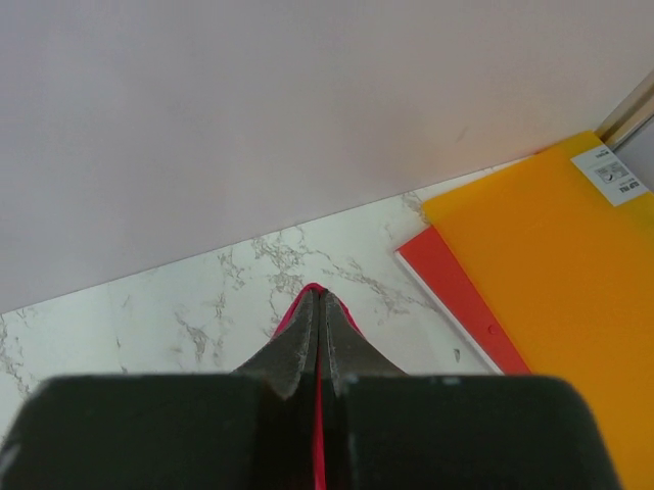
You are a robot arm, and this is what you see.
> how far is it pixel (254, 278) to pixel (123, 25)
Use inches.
around 9.9 in
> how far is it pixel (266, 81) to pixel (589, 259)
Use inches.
around 14.0 in
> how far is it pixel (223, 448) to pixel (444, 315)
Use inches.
around 14.9 in
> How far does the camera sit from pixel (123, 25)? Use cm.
around 18.3 cm
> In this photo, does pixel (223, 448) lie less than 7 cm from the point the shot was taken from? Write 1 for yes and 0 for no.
1
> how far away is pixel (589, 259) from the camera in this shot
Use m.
around 0.395 m
